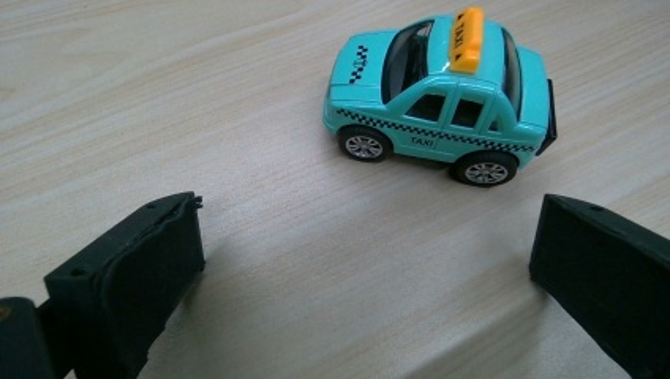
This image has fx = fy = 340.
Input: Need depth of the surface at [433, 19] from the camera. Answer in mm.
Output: Measured from the camera, the surface at [433, 19] is 98 millimeters away.
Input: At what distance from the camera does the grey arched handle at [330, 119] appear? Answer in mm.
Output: There isn't a grey arched handle in this view.
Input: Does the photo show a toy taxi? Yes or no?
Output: yes
